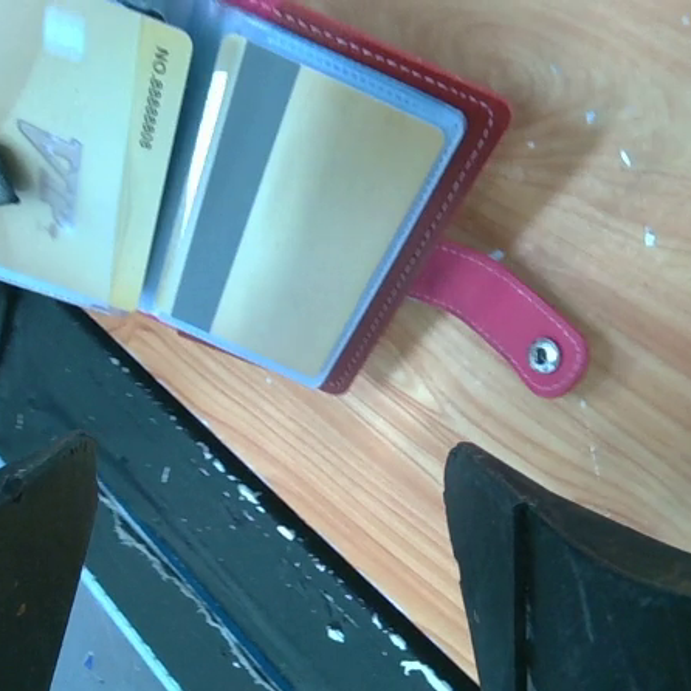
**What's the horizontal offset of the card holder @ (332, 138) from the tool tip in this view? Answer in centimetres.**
Should be 1.4cm right.

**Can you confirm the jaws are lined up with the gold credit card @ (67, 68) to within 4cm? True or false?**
false

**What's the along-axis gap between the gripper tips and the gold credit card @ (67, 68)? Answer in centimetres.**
6.5cm from the fingertips.

